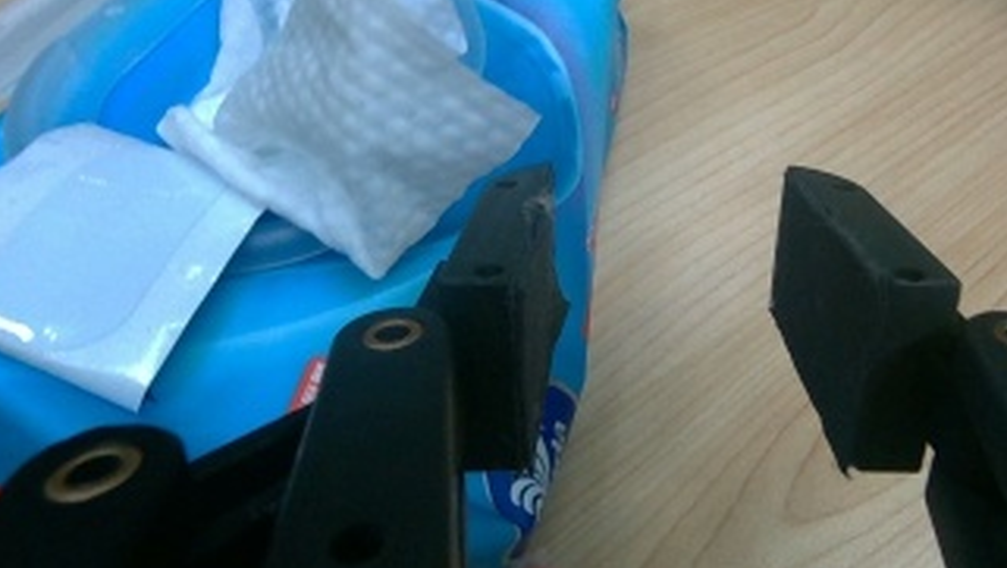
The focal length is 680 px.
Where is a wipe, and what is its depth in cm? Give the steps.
Position in the image: (95, 233)
Edges: (25, 359), (134, 140)
Size in the image = sqrt((134 - 25)^2 + (359 - 140)^2) = 245 px
True size ≈ 3.8 cm
Distance from the camera = focal length * true size / size in the image = 680 * 3.8 / 245 = 10.5 cm
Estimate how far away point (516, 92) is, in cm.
15.1
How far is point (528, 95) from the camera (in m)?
0.152
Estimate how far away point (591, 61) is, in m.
0.165
